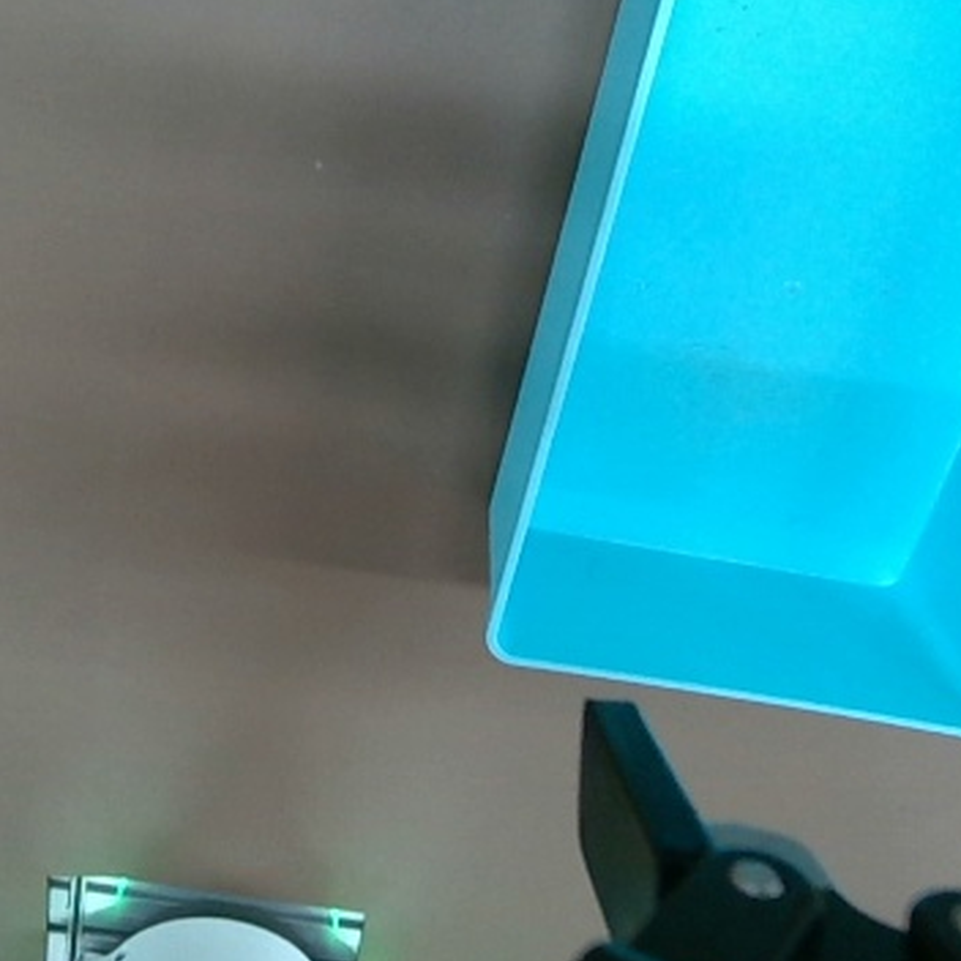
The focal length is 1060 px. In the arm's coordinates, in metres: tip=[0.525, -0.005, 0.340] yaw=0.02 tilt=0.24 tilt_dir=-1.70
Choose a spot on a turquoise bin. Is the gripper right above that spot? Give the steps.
Turquoise bin: pixel (875, 337)
Spot straight below the gripper: (344, 216)
Gap right in the image ≈ 0.251 m
Gap up in the image ≈ -0.060 m
Image right, in the arm's axes = (cos(yaw), sin(yaw)) = (cos(0.02), sin(0.02)) = (1.000, 0.020)
Image up, in the arm's axes = (-sin(yaw), cos(yaw)) = (-0.020, 1.000)
Move = gap right × image right + gap up × image up = 0.251 × (1.000, 0.020) + (-0.060) × (-0.020, 1.000) = (0.252, -0.055) m
Goal = tip + move = (0.525, -0.005) + (0.252, -0.055) = (0.777, -0.060) m
Length of the move = √(0.252² + (-0.055)²) = 0.258 m
Lined up (within 0.02 m)? 0.258 ≥ 0.02, so no
